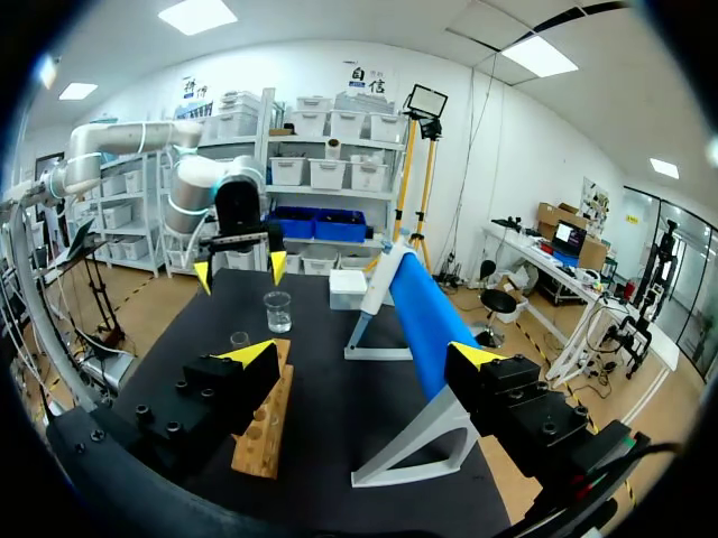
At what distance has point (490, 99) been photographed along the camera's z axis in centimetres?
201.5

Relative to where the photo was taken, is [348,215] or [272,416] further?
[348,215]

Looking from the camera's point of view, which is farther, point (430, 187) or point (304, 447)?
point (430, 187)

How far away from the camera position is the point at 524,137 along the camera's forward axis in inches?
86.59

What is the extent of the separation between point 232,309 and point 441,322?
0.580 metres

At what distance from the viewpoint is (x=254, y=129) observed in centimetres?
175.9

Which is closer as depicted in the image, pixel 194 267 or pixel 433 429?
pixel 433 429

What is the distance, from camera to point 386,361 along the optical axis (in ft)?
1.595

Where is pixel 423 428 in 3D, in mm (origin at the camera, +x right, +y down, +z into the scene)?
(49, 137, 154)

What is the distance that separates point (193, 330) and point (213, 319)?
6.7 cm

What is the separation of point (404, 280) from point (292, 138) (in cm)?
173.4

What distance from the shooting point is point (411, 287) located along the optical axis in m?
0.296

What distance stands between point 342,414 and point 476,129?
2843mm

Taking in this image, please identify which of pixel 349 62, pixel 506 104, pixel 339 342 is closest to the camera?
pixel 339 342

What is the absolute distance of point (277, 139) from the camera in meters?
1.595

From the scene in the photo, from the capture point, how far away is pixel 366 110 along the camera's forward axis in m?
2.012

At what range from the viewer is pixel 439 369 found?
182 mm

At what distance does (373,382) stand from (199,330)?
0.441m

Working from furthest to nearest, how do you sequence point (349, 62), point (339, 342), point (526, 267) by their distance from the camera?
point (526, 267) > point (349, 62) > point (339, 342)

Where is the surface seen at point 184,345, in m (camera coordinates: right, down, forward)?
(-0.421, 0.197, 0.412)

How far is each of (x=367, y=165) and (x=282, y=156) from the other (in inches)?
35.83

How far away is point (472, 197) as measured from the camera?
2.473 metres

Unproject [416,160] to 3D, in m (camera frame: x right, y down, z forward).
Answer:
(0.541, -1.033, 2.229)
